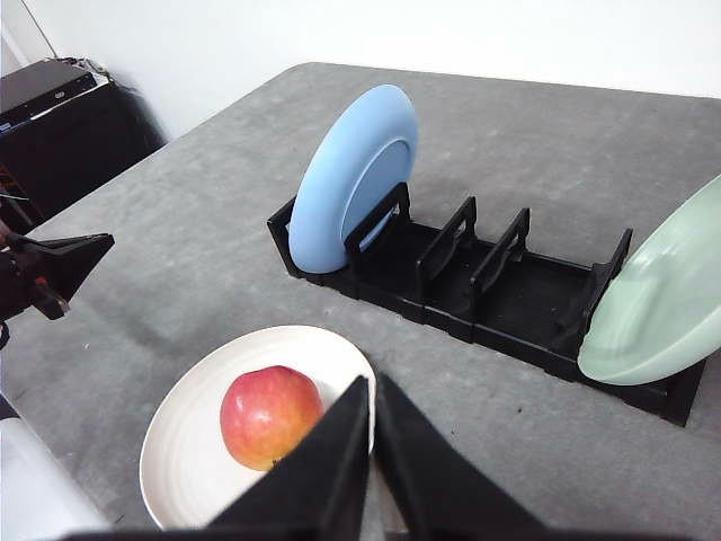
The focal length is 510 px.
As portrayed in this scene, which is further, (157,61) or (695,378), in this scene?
(157,61)

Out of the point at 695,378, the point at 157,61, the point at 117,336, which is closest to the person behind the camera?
the point at 695,378

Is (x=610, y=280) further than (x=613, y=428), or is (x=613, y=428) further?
(x=610, y=280)

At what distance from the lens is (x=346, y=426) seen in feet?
0.313

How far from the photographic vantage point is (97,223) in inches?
29.97

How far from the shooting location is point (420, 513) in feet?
0.227

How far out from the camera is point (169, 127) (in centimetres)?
164.0

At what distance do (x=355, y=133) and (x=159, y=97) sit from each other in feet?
4.448

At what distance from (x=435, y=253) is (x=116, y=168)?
1.521 metres

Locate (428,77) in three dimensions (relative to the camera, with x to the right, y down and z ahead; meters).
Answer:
(0.101, -0.334, 0.888)

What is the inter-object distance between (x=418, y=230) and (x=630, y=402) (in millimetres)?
275

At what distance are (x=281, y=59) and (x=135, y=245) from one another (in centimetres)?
60.9

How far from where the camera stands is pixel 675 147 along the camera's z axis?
0.600 m

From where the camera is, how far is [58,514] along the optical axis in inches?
16.67

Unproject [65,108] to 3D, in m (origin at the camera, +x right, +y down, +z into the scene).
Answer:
(-0.889, -0.468, 1.494)

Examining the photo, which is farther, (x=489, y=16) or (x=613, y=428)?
(x=489, y=16)

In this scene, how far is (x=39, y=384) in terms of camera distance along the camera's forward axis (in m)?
0.537

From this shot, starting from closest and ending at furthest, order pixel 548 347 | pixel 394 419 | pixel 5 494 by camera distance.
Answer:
1. pixel 394 419
2. pixel 548 347
3. pixel 5 494

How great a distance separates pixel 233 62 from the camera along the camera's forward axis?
1221 millimetres

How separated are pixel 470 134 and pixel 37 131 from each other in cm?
133.0

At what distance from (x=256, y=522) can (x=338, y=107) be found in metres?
0.870

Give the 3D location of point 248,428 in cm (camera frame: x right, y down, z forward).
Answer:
(-8.9, 11.7, 37.4)

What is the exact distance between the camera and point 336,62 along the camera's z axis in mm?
1022
